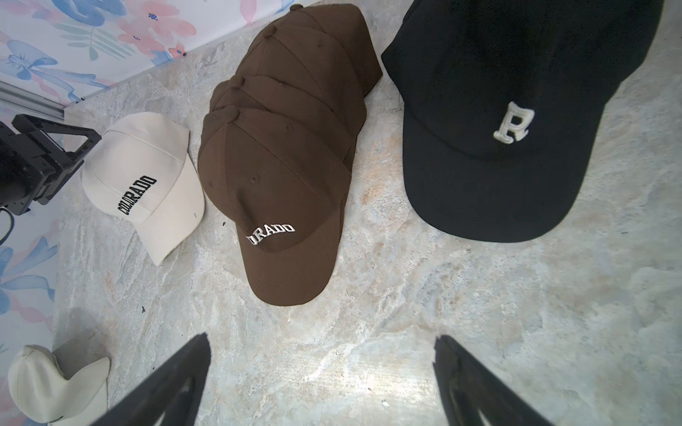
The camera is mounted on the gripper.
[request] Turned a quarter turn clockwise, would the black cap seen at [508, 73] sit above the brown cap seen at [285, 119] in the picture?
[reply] no
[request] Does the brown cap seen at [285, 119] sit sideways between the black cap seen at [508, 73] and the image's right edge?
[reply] no
